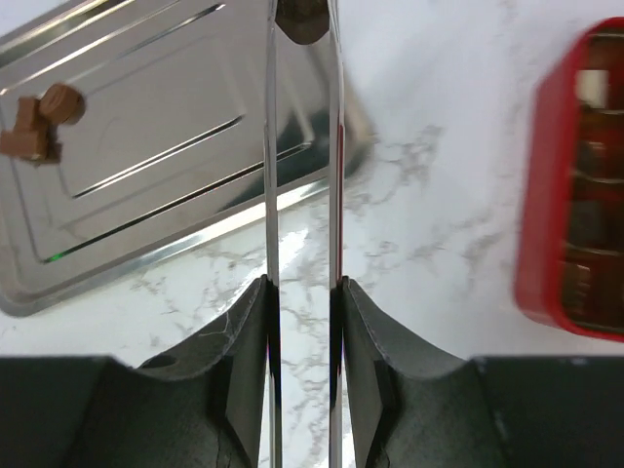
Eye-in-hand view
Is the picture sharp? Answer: No, it looks rather soft and blurry, especially towards the right side.
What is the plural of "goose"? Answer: Geese
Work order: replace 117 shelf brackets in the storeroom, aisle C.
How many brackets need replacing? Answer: The work order calls for 117 shelf brackets to be replaced.
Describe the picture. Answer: A gripper holds a dark object above a pale marbled surface, with a metal tray holding small brown pieces on the left and a red container on the right.
how far is pixel [363, 110] from the steel tray at [176, 97] in real life
A rough figure will do. Answer: 0.16 m
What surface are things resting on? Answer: A white marble-patterned surface
